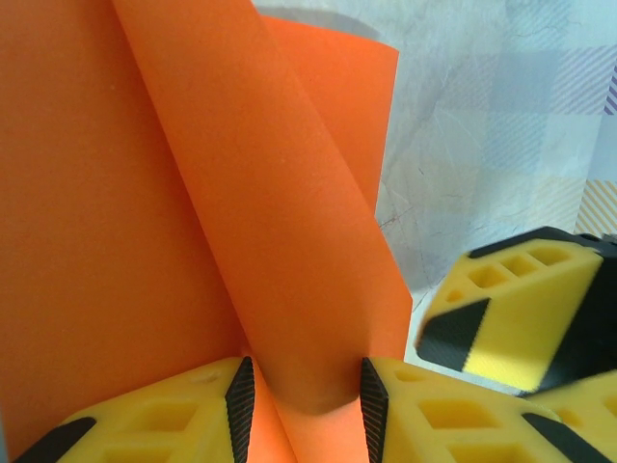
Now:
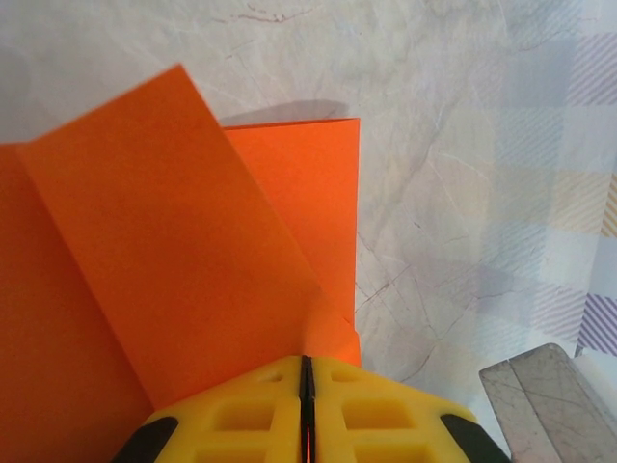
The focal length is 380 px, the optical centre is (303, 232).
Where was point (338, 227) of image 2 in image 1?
[362, 149]
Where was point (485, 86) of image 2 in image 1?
[484, 59]
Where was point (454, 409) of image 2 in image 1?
on the gripper
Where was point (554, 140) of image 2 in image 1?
[539, 128]
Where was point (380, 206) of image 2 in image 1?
[393, 144]
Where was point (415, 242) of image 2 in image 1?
[418, 187]
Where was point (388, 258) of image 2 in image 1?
[396, 193]
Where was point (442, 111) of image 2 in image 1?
[448, 72]
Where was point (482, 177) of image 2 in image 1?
[476, 144]
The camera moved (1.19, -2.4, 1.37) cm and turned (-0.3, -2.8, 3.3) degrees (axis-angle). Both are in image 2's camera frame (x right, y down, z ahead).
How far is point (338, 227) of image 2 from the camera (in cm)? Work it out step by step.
In image 1: (362, 149)
Lens distortion: small
Without the rotation = (362, 149) rotated by (0.3, 2.8, -3.3) degrees = (376, 142)
Parallax in y = 142 - 227 = -85 px
Pixels from centre = 142 - 232 = -90 px
Depth = (focal length · move down - pixels from centre · move ahead) / parallax = (380 · (-2.4) - (-90) · 1.37) / (-85) = (-912 - (-123.3)) / (-85) = -788.7 / (-85) = 9.3 cm
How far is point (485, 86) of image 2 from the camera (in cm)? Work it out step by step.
In image 1: (484, 59)
Lens distortion: small
Without the rotation = (484, 59) rotated by (0.3, 2.8, -3.3) degrees = (497, 41)
Parallax in y = 41 - 86 = -45 px
Pixels from centre = 41 - 232 = -191 px
Depth = (focal length · move down - pixels from centre · move ahead) / parallax = (380 · (-2.4) - (-191) · 1.37) / (-45) = (-912 - (-261.67)) / (-45) = -650.33 / (-45) = 14.5 cm
